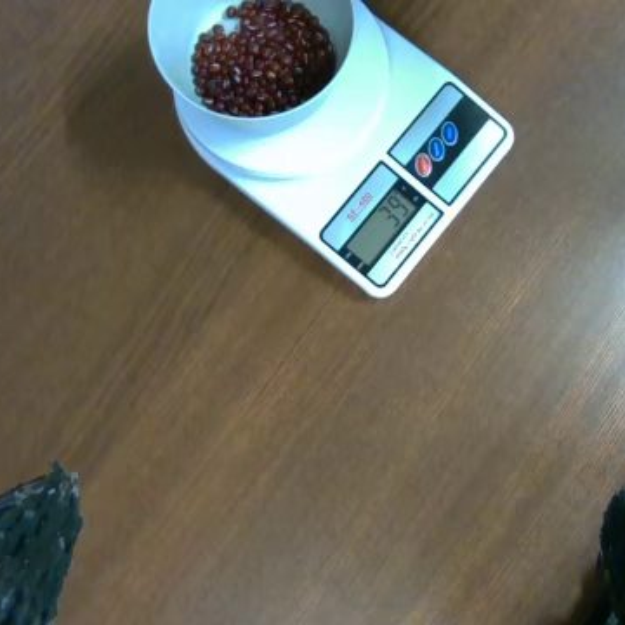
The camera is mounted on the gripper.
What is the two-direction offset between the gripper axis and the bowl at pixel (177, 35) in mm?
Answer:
106 to the left, 74 up
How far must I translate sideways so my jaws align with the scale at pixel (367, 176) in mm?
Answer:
11 to the right
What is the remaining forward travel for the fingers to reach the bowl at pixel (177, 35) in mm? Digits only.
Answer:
315
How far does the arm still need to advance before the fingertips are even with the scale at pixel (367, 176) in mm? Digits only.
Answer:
308
